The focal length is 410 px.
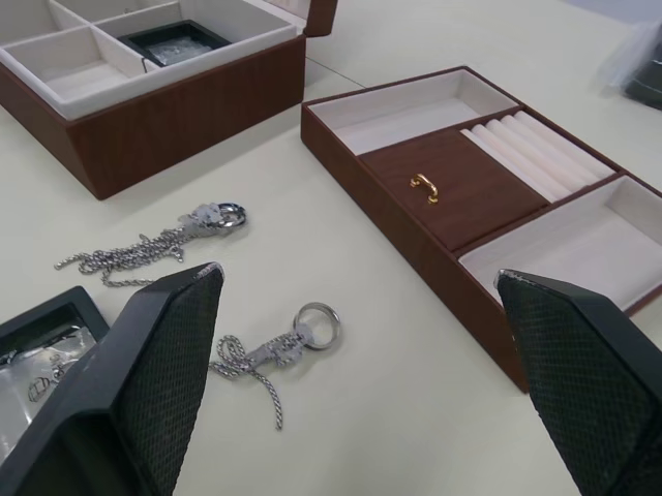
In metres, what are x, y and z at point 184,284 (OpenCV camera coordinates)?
(-0.029, 0.007, 0.081)

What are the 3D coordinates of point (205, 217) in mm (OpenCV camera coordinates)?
(-66, -16, 216)

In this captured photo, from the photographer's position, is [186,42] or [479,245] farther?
[186,42]

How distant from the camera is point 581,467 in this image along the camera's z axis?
71 mm

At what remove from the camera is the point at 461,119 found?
1.035ft

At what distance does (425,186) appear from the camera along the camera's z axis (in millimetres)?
220

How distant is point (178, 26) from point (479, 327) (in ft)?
1.093

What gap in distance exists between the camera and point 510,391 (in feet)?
0.584

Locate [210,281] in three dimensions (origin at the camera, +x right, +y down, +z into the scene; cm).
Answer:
(-2.7, 0.8, 9.3)

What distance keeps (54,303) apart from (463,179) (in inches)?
8.26

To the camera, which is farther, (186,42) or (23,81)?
(186,42)

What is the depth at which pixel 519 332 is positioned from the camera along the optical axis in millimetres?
93

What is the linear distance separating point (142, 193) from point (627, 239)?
0.299 m

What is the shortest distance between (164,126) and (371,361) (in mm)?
177

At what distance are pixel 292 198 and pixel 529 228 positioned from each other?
0.135 metres

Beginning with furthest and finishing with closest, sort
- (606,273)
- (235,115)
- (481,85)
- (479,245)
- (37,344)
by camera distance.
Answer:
(481,85)
(235,115)
(606,273)
(479,245)
(37,344)

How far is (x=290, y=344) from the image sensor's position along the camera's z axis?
6.96 inches

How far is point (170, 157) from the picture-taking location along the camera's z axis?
25.1cm

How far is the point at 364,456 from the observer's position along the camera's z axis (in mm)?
155

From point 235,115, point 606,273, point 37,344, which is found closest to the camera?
point 37,344

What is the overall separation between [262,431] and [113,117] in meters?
0.173

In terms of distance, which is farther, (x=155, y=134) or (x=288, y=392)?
(x=155, y=134)

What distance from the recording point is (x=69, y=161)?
8.93 inches
